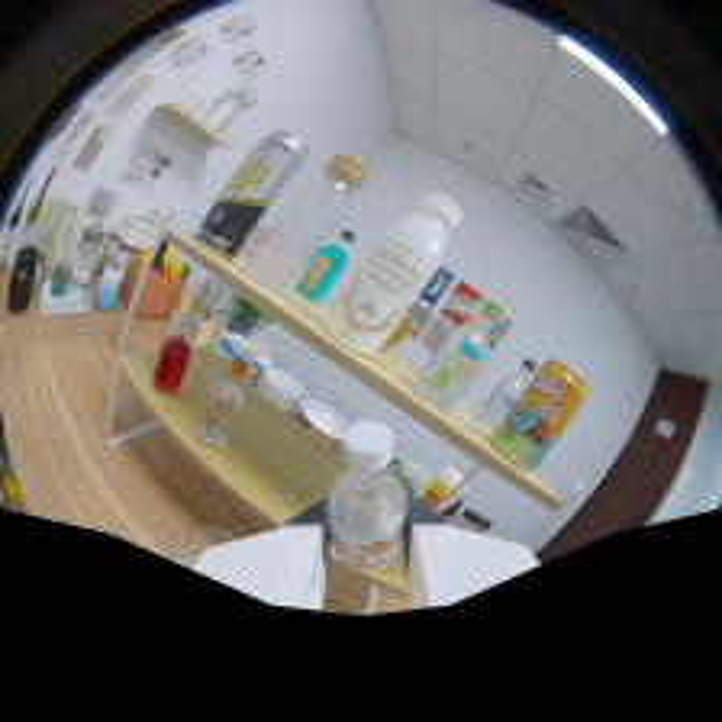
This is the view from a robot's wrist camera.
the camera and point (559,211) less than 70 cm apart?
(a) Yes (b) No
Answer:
(b)
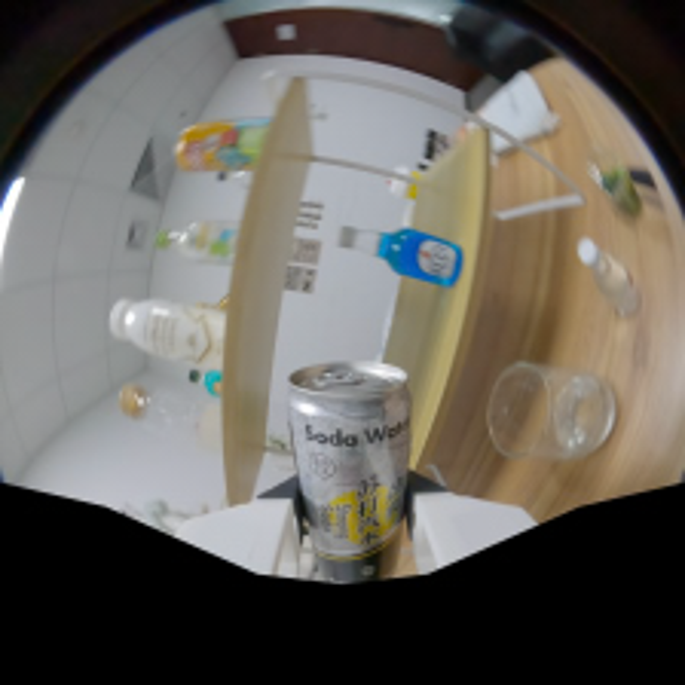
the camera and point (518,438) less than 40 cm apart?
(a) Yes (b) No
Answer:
(a)
